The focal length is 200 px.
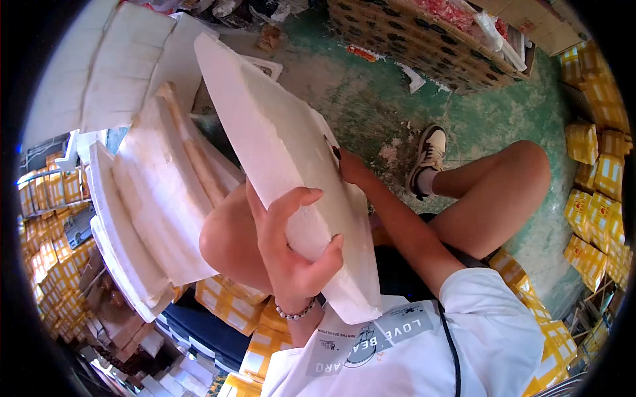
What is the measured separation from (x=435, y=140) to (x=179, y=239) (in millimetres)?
906

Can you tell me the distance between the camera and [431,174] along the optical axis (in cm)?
59.8

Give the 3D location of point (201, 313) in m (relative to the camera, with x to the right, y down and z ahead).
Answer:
(-0.869, 0.783, 1.039)

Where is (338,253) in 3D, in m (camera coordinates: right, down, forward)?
(0.010, 0.052, 0.195)

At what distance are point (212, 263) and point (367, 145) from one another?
0.632m

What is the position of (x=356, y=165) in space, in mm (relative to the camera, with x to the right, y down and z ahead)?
(76, -95, 541)

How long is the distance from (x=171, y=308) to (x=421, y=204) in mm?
1587

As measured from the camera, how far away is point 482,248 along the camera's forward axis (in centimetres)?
33.6

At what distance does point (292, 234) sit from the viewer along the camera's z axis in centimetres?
20.2

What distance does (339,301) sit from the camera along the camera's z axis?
222mm

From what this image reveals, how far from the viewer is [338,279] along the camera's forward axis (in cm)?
21.4

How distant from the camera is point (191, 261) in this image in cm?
51.6

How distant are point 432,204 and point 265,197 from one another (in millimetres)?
741

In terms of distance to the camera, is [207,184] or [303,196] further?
[207,184]

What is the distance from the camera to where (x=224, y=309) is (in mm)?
994

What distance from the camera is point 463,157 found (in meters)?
0.675

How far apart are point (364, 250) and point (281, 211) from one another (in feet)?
0.824

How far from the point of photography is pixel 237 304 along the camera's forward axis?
96.2 cm

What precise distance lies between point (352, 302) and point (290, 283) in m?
0.082
